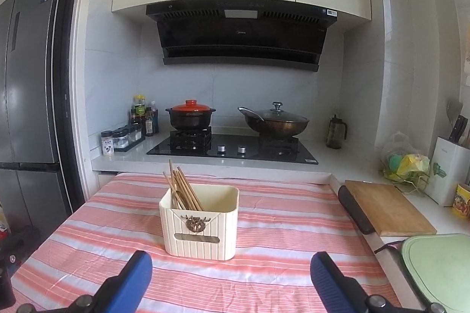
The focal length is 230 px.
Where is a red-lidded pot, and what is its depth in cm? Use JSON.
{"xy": [186, 116], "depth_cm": 104.1}
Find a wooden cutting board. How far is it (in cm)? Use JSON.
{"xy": [392, 215], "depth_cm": 52.6}
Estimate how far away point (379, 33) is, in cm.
70.2
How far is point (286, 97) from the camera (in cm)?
128.1
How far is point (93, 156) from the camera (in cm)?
92.4
